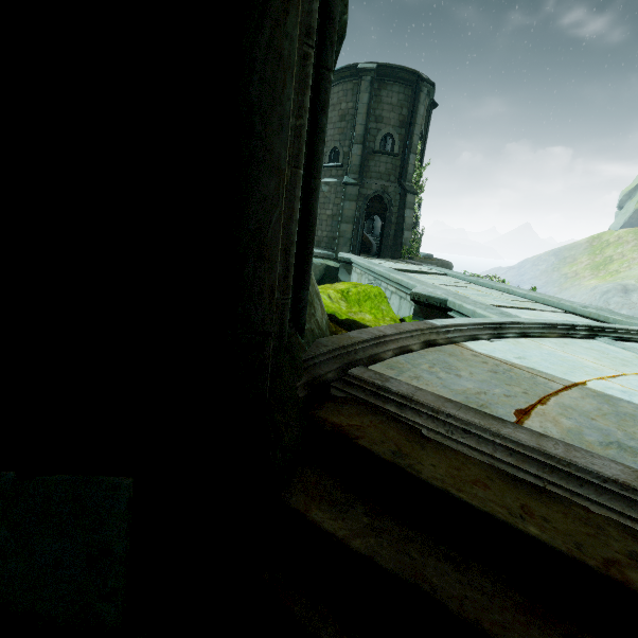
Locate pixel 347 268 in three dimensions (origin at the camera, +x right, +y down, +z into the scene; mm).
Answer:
(1391, -2438, 16339)

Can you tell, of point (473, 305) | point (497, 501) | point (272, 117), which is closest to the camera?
point (272, 117)

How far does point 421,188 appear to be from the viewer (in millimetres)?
21018

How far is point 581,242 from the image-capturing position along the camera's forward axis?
6099cm

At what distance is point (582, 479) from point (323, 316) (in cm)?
250

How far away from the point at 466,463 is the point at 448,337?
7.64 ft

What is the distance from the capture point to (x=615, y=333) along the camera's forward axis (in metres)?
5.54

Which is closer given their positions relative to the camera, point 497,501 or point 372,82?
point 497,501

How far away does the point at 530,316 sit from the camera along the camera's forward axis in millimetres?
7247

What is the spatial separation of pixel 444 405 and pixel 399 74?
20.3 metres

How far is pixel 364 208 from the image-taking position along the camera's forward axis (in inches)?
749

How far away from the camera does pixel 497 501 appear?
71.9 inches

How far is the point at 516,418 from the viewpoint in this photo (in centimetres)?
253

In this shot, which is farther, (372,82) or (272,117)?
(372,82)

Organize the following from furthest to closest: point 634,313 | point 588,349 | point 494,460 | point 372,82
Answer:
point 634,313
point 372,82
point 588,349
point 494,460

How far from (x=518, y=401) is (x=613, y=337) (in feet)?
13.3

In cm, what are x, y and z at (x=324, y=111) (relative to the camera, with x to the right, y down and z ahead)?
(5, -147, 238)

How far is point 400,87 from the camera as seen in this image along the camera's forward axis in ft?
58.7

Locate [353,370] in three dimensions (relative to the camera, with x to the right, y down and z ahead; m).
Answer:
(0.31, 0.45, 2.96)

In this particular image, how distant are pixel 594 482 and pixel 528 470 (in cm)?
32

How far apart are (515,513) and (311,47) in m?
2.84

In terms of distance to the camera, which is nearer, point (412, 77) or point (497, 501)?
point (497, 501)

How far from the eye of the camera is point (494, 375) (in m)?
3.32
